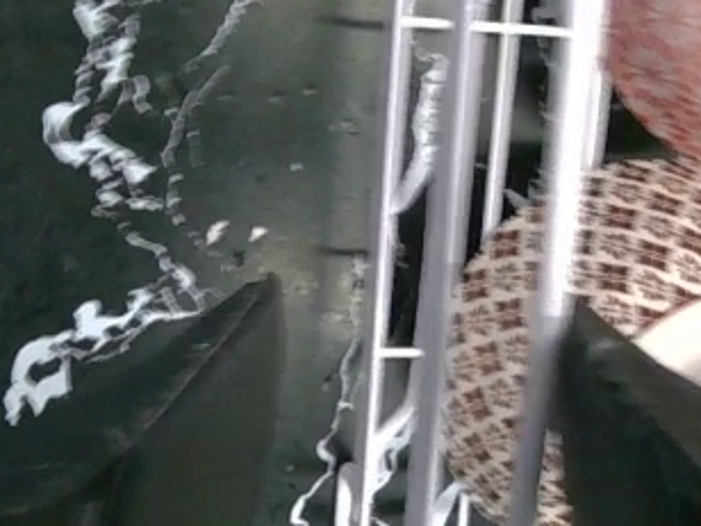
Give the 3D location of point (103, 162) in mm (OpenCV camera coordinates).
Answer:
(-68, -28, 251)

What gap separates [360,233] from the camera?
267 millimetres

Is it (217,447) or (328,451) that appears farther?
(328,451)

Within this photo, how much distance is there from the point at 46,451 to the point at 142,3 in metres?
0.179

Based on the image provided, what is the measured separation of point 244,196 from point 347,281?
0.040m

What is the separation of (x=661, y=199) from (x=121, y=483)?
159 millimetres

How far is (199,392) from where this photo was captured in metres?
0.101

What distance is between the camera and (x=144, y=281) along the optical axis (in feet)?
0.860

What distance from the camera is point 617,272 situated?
19.2 cm

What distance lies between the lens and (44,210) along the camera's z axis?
252 mm

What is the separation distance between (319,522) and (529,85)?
0.152 m

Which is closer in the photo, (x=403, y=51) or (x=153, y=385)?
(x=153, y=385)

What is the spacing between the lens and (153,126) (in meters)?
0.250

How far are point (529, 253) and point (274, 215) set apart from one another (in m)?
0.080

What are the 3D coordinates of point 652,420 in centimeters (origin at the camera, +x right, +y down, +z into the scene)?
(3.0, 1.6, 8.9)

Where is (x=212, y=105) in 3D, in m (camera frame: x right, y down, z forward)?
(-0.038, -0.044, 0.250)

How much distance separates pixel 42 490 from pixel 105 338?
19.9 centimetres

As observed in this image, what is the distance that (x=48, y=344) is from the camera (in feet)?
0.864

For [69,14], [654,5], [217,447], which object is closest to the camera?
[217,447]

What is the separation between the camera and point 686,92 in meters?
0.196

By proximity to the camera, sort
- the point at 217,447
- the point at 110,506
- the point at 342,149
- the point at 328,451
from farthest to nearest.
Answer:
1. the point at 328,451
2. the point at 342,149
3. the point at 217,447
4. the point at 110,506

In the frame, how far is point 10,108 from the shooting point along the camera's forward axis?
24.3 centimetres

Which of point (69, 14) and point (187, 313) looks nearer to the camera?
point (69, 14)
